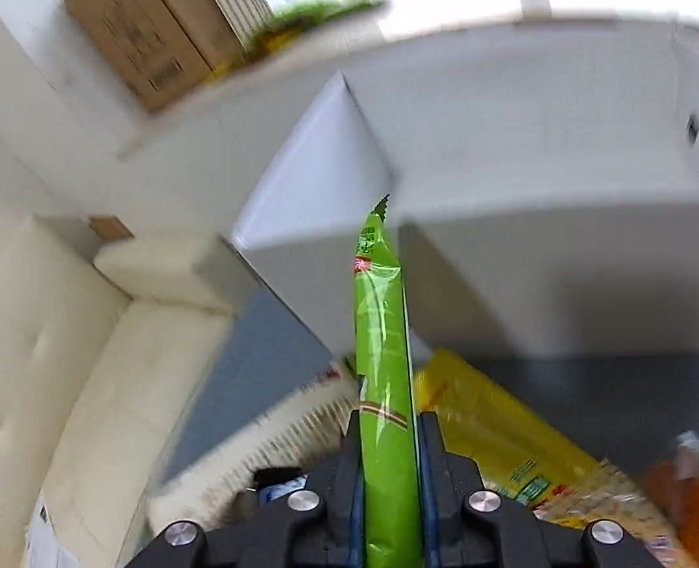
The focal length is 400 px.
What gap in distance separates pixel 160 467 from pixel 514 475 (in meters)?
0.73

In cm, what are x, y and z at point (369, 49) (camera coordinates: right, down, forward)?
(1.4, -22.5, 33.5)

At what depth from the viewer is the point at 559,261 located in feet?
0.47

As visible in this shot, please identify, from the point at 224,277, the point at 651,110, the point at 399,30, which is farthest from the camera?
the point at 224,277

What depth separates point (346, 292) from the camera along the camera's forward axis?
0.20 m

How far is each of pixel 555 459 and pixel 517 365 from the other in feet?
0.21

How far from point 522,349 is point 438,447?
0.458ft

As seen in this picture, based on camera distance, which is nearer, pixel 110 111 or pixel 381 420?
pixel 381 420

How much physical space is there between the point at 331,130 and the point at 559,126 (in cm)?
18.6

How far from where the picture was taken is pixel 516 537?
0.06m

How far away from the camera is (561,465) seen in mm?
154

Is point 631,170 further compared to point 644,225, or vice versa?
point 631,170

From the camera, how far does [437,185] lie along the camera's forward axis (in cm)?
33.8

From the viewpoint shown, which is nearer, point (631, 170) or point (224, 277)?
point (631, 170)

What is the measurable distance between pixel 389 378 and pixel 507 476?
0.11m

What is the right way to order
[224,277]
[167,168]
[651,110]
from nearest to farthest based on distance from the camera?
1. [651,110]
2. [167,168]
3. [224,277]

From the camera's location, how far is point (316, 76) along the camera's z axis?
1.264 ft

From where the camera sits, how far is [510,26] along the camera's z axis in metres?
0.25

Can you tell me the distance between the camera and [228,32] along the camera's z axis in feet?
2.02

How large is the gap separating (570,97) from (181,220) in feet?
2.49

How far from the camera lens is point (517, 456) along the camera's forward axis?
0.17 m

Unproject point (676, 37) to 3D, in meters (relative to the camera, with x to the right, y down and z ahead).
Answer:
(0.226, -0.191, 0.173)

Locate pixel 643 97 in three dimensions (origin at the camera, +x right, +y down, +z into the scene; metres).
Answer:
(0.224, -0.156, 0.226)
